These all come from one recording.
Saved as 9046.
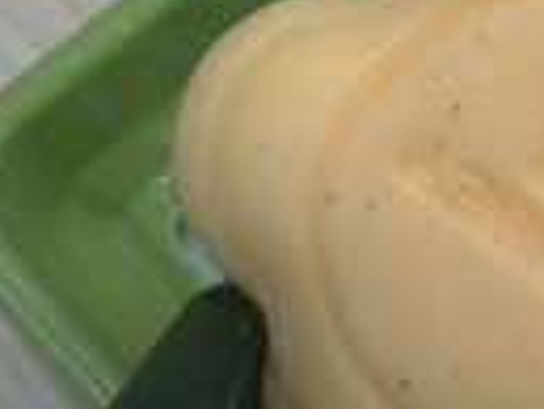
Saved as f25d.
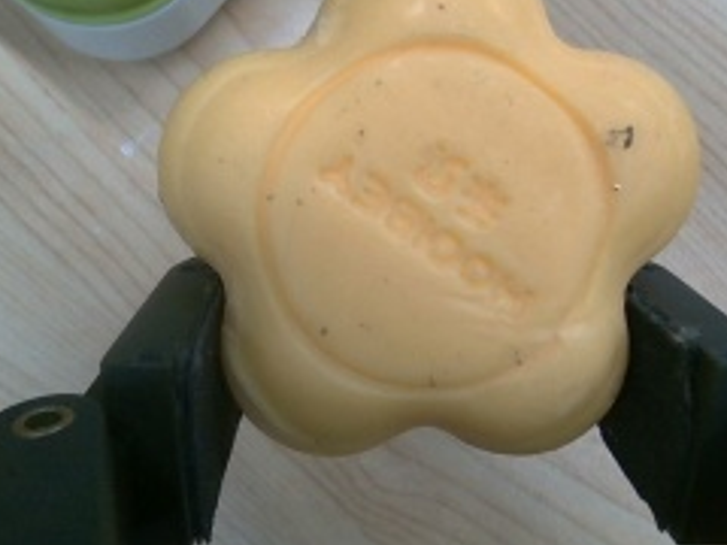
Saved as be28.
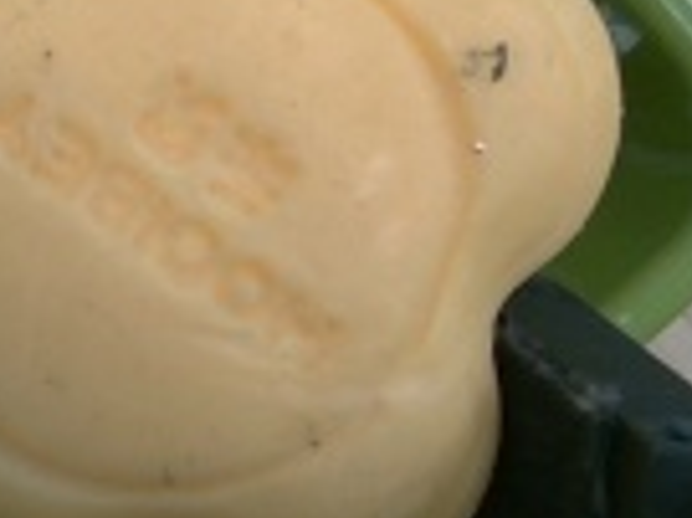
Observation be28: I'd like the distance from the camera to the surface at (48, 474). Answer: 6.8 centimetres.
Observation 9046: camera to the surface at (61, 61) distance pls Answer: Estimated at 14.8 centimetres.
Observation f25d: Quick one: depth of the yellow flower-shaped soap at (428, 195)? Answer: It's roughly 6.7 centimetres from the lens.
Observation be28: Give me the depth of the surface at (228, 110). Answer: I'd estimate 6.7 centimetres.
